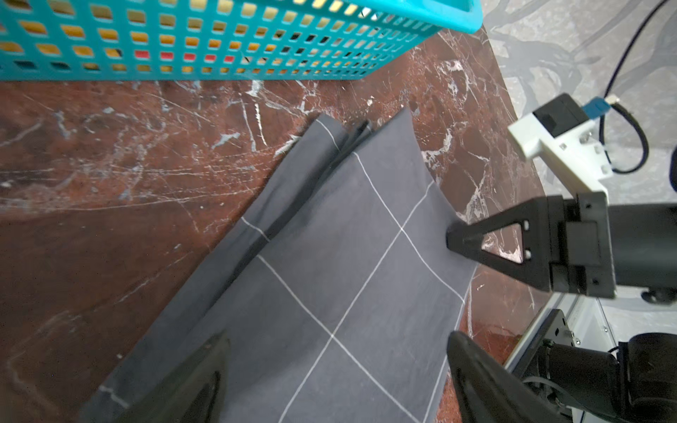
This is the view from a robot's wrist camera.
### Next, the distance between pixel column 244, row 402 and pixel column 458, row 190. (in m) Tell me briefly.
From pixel column 244, row 402 to pixel column 458, row 190 it is 0.297 m.

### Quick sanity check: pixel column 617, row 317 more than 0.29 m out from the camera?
Yes.

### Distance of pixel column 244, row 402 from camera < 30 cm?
Yes.

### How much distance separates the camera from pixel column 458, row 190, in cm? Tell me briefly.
The estimated depth of pixel column 458, row 190 from the camera is 30.4 cm.

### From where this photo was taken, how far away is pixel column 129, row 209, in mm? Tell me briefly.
The range from the camera to pixel column 129, row 209 is 129 mm.

